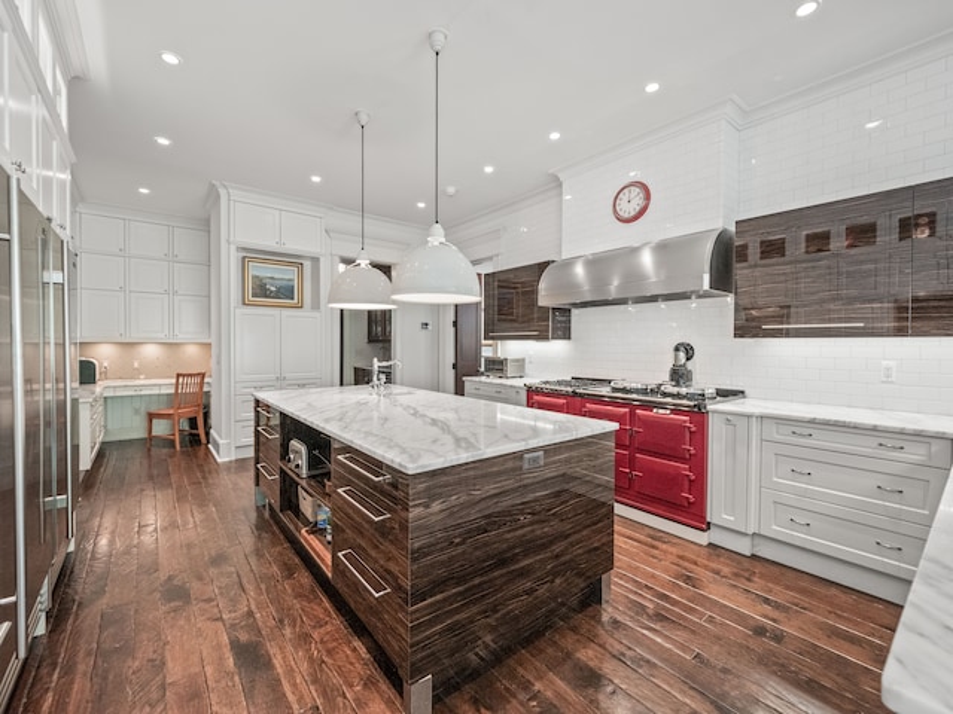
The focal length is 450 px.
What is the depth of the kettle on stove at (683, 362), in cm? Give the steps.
Edges: (682, 341), (680, 387)
Actual size ≈ 36.3 cm
Size in the image = √((682 - 680)² + (387 - 341)²) = 46 px
Depth = focal length · actual size / size in the image = 450 · 36.3 / 46 = 355.1 cm
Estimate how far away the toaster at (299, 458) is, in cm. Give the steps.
Edges: (299, 440), (299, 476)
Actual size ≈ 21.2 cm
Size in the image = 476 - 440 = 36 px
Depth = focal length · actual size / size in the image = 450 · 21.2 / 36 = 265.0 cm
